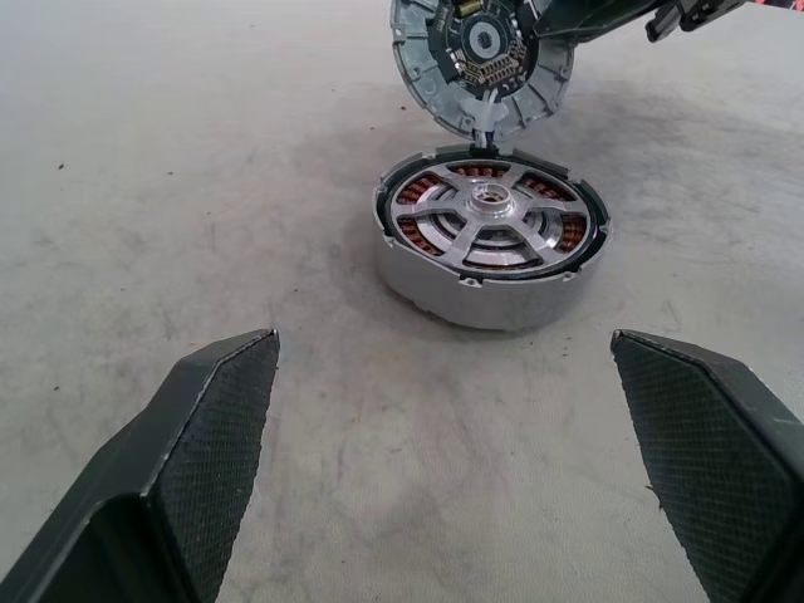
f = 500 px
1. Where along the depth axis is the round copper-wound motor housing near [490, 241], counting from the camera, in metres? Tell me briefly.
From the lens, the round copper-wound motor housing near [490, 241] is about 0.194 metres away.
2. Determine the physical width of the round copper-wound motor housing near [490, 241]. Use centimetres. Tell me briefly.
To grasp the round copper-wound motor housing near [490, 241], the gripper must open about 8.7 centimetres.
